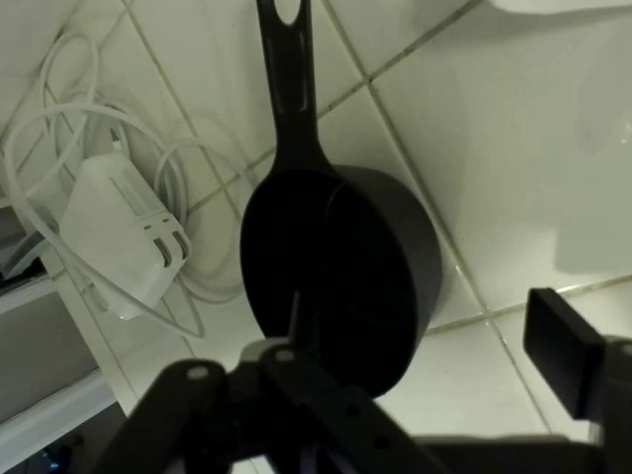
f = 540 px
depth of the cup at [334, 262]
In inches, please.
Looks like 9.2 inches.
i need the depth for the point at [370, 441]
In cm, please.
Roughly 8.4 centimeters from the viewpoint.
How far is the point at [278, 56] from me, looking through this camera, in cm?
Roughly 18.6 centimeters from the viewpoint.
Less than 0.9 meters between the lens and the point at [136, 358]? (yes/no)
Yes
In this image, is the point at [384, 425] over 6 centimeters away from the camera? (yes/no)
Yes
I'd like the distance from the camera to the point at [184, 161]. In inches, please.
About 11.8 inches.
